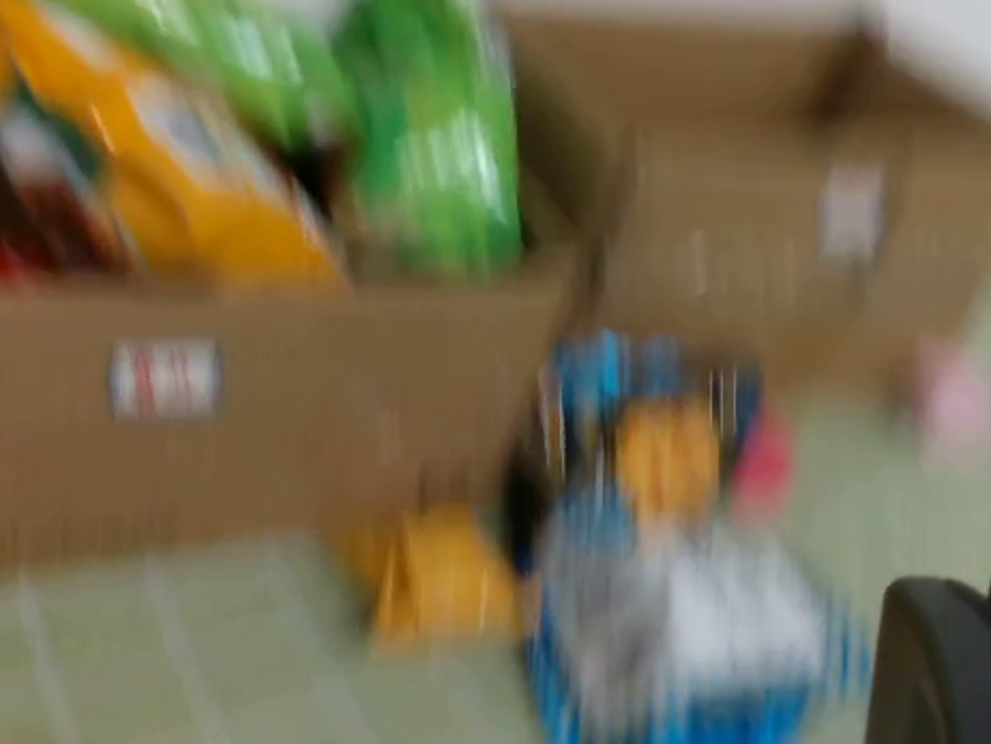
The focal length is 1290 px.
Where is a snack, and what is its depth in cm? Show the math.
Location: (131, 168)
Edges: (53, 247), (156, 68)
Size in the image = sqrt((156 - 53)^2 + (247 - 68)^2) = 207 px
Actual size ≈ 6.9 cm
Depth = focal length * actual size / size in the image = 1290 * 6.9 / 207 = 43.0 cm
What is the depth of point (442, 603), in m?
0.511
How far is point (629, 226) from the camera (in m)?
0.545
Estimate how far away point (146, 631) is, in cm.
49.3
